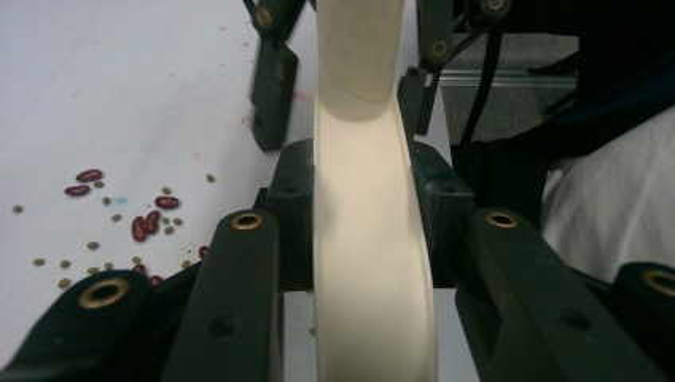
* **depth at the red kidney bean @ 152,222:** 223 mm.
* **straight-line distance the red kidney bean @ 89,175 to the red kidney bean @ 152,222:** 71 mm.
